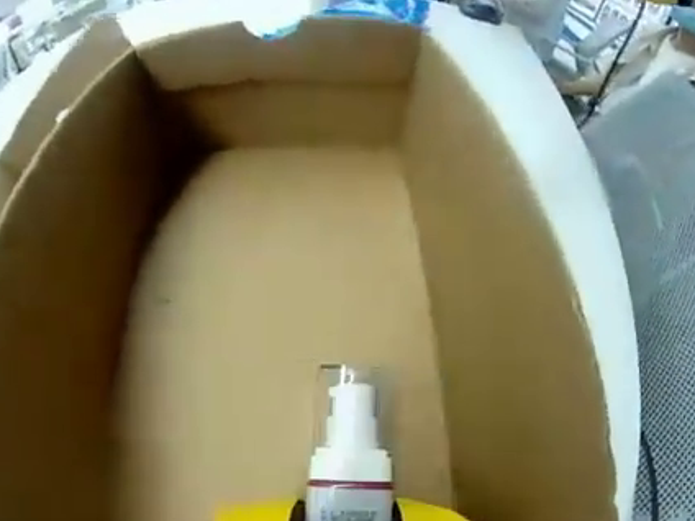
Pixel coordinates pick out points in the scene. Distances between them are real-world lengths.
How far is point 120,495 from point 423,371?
5.69 inches

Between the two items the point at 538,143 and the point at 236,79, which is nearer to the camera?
the point at 236,79

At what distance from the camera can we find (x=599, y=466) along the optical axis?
45mm

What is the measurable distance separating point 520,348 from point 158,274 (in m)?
0.159

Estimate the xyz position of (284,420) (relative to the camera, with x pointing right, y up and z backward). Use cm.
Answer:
(-2.5, -6.1, -12.1)

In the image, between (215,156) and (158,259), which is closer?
(158,259)

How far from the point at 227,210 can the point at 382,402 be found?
0.412 ft

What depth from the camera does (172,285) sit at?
0.151 meters

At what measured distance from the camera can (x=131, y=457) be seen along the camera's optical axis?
0.344ft

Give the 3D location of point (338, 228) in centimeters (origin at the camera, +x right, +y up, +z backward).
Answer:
(-0.5, 1.6, -17.5)

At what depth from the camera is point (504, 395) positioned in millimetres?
87

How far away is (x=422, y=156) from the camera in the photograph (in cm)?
16.6

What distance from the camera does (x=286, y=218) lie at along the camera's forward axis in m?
0.176

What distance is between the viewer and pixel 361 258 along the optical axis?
0.545 ft

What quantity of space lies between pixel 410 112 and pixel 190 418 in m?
0.188

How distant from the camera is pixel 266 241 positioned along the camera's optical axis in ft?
0.549

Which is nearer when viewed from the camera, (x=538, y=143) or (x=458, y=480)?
(x=458, y=480)
